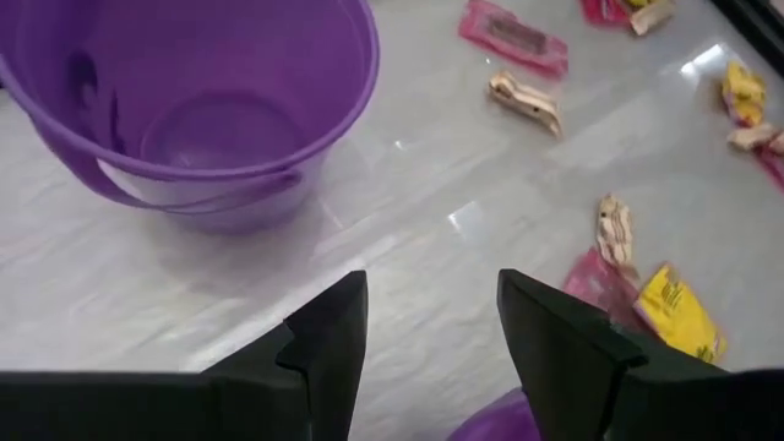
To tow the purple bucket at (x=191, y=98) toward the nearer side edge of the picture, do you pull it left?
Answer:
Yes
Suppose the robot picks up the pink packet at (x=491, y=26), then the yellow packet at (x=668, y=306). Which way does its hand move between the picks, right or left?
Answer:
Right
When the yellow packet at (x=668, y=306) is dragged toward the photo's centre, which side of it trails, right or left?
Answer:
Right
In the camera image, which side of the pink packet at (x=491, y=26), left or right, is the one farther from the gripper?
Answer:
Right
